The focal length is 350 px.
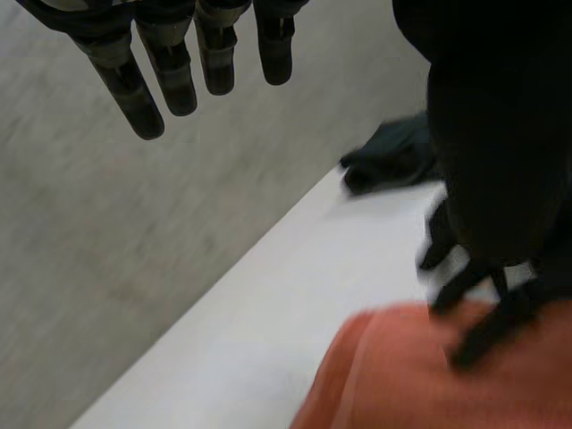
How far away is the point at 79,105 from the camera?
60.4 cm

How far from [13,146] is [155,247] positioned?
0.884ft

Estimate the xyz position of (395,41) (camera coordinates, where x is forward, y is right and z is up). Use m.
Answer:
(1.256, 0.391, 0.635)

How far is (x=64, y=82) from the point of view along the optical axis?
1.946 ft

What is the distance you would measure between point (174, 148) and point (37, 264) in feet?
1.025

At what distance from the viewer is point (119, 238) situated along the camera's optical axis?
24.38 inches

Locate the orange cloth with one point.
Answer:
(392, 380)

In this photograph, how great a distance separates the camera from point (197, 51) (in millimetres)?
754

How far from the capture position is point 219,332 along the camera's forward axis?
1.694 feet

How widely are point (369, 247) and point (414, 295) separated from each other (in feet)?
0.449

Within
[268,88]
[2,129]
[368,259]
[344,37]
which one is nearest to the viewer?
[368,259]

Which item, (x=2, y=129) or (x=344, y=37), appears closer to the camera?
(x=2, y=129)

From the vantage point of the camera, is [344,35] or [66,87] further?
[344,35]

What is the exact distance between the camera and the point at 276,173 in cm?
85.5

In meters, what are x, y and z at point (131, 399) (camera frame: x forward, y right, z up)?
(0.498, -0.222, -0.261)

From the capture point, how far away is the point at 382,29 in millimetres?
1216

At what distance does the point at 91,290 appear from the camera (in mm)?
583

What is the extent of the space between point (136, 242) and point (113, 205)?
0.255 feet
